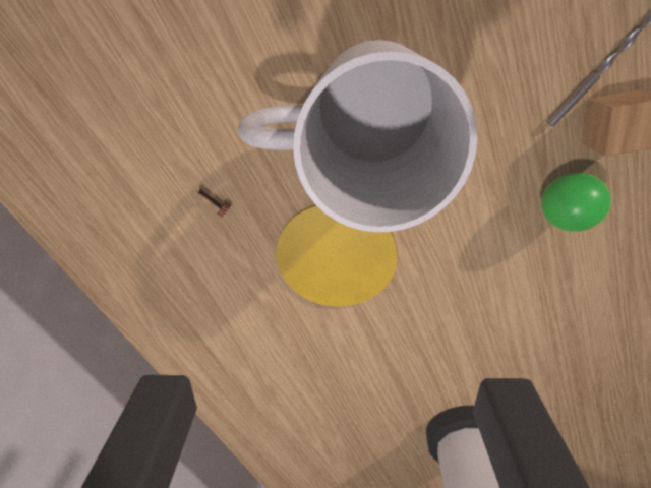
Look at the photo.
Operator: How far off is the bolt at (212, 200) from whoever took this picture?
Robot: ~0.293 meters
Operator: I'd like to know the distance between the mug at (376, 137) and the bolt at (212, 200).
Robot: ~0.132 meters
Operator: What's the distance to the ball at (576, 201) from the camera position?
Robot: ~0.242 meters
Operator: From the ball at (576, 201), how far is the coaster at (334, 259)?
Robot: ~0.173 meters
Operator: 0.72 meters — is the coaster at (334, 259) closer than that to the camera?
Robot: yes
